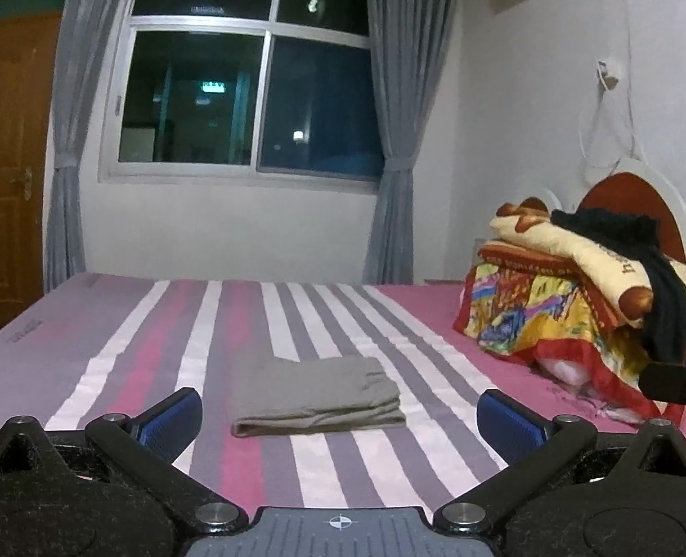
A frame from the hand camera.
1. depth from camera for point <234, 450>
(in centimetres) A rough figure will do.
Depth: 57 cm.
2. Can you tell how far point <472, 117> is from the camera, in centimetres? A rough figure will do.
I'd estimate 226 cm.
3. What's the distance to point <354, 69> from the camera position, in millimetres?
2262 mm, roughly.
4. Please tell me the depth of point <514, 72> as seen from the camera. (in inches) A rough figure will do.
I'd say 73 in.
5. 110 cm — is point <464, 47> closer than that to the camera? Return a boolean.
false
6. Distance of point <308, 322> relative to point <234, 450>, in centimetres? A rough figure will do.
approx 63 cm
